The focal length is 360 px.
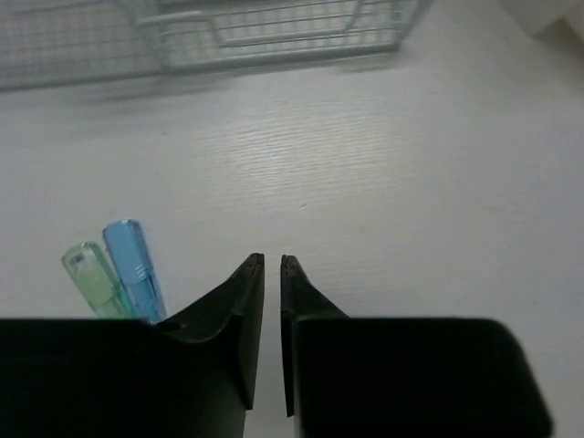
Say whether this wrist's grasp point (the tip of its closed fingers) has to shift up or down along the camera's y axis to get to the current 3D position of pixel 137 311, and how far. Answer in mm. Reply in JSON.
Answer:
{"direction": "down", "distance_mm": 51}

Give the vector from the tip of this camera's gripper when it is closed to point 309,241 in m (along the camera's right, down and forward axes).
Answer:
(0.024, -0.002, 0.129)

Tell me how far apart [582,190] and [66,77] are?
41.5 centimetres

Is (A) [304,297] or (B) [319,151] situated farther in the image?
(B) [319,151]

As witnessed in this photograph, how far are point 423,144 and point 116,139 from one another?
0.792ft

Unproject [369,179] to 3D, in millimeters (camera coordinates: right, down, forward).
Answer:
(65, -33, 278)

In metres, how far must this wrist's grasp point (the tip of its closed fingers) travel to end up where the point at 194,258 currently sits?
0.146

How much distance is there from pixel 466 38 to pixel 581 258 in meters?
0.193

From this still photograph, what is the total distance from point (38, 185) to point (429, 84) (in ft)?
1.046

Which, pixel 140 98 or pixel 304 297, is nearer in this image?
pixel 304 297

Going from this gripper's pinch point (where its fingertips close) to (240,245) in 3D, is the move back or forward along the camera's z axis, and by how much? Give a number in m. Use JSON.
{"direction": "forward", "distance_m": 0.130}

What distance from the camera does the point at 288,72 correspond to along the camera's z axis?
0.280 m

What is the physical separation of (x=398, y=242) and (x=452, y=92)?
0.407 feet

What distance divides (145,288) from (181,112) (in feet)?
0.457

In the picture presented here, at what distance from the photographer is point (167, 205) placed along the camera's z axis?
0.280m

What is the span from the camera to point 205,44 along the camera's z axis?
0.919 feet

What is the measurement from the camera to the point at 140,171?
28.1cm

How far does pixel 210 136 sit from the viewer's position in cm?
28.0

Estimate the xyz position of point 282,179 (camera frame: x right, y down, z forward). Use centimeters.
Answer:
(-0.2, -3.4, 27.9)

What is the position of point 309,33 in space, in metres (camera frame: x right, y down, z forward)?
(0.019, -0.147, 0.277)

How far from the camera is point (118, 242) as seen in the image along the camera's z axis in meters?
0.269

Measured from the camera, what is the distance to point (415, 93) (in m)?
0.278

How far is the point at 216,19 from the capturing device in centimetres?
28.1

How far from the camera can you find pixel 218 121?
280 mm

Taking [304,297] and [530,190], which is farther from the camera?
[530,190]
